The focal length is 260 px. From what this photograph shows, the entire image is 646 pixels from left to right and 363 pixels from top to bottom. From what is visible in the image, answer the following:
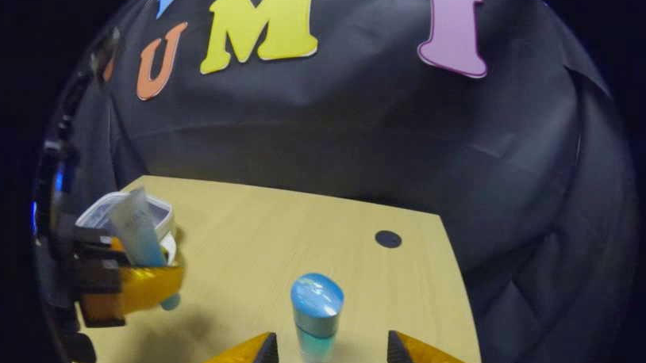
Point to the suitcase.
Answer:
(101, 212)

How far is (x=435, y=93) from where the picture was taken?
1.593 feet

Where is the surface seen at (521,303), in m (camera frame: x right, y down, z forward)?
(0.648, 0.391, 0.568)

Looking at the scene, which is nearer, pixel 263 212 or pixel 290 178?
pixel 263 212

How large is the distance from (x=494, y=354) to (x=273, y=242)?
0.911 meters

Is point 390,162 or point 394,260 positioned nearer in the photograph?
point 394,260

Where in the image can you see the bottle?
(317,321)

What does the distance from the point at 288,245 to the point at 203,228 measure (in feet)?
0.632

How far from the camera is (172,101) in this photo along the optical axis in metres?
0.648

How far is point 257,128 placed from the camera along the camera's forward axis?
0.620 metres

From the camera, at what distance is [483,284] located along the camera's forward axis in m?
0.666

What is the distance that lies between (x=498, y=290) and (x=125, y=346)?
1.006 metres

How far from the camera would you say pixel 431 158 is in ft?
1.802

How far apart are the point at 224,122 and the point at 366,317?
60.7 cm

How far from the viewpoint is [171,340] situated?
23.0 cm

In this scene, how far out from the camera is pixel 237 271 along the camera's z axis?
1.213 feet

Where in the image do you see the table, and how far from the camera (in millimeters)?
(271, 231), 477 millimeters

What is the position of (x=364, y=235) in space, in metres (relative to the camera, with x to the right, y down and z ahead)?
(0.078, 0.112, 0.470)

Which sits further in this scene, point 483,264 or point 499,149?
point 483,264

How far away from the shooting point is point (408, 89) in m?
0.493
